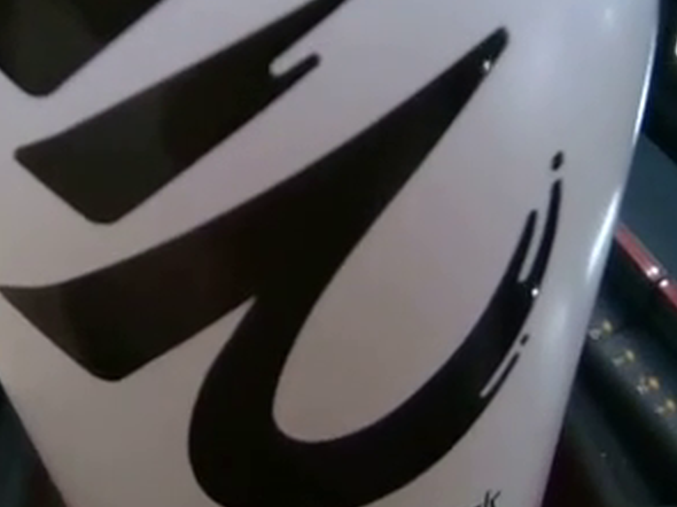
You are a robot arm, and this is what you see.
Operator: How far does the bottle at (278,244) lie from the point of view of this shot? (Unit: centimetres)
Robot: Roughly 5.6 centimetres.
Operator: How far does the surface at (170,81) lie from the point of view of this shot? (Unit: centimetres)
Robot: Roughly 5.1 centimetres.
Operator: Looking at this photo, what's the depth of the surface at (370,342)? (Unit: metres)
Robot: Roughly 0.061 metres.
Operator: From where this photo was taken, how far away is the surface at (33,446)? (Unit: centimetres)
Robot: Roughly 8.3 centimetres.
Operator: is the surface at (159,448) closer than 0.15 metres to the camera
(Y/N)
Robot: Y.
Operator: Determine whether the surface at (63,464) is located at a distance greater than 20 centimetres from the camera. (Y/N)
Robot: N.
